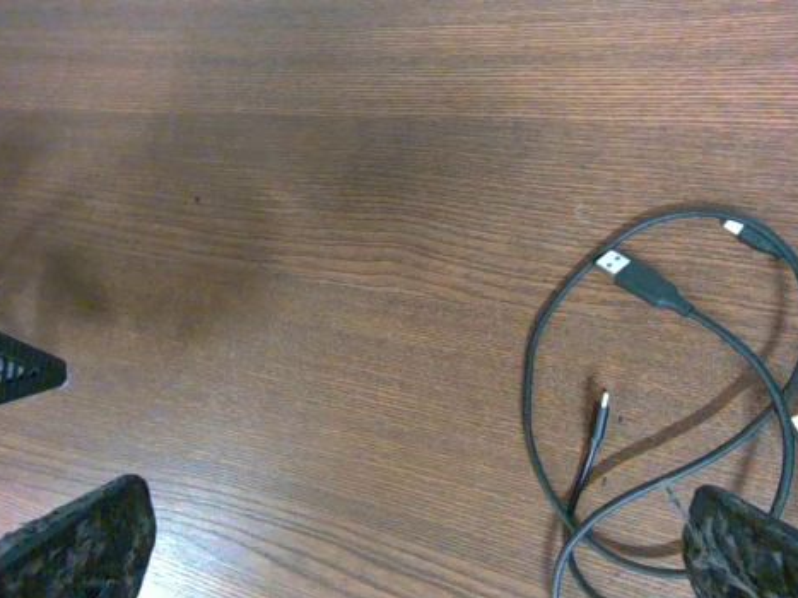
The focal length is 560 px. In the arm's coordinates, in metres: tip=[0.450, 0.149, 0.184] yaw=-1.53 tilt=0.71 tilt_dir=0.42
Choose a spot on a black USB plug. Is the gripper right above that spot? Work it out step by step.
Black USB plug: pixel (639, 281)
Going straight down, the gripper lands at: (542, 458)
Offset right in the picture ≈ 0.051 m
Offset up in the picture ≈ 0.085 m
Picture right, in the arm's axes = (cos(yaw), sin(yaw)) = (cos(-1.53), sin(-1.53)) = (0.041, -0.999)
Picture up, in the arm's axes = (-sin(yaw), cos(yaw)) = (0.999, 0.041)
Move = offset right * picture right + offset up * picture up = 0.051 * (0.041, -0.999) + 0.085 * (0.999, 0.041) = (0.087, -0.047) m
Target = tip + move = (0.450, 0.149) + (0.087, -0.047) = (0.537, 0.102) m
Distance to move = sqrt(0.087^2 + (-0.047)^2) = 0.099 m
Lined up (within 0.02 m)? 0.099 >= 0.02, so no
